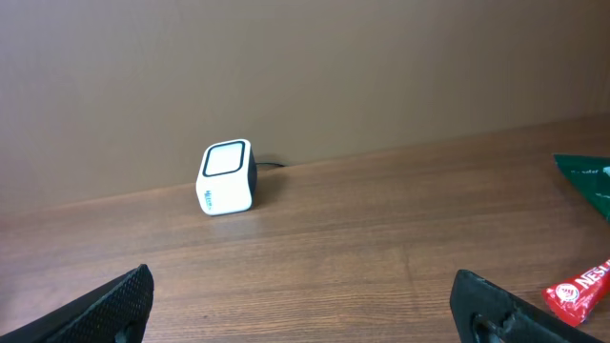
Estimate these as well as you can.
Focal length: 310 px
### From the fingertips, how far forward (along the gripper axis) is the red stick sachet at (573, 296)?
approximately 12.0cm

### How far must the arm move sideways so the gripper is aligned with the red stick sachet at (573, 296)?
right: 22.7cm

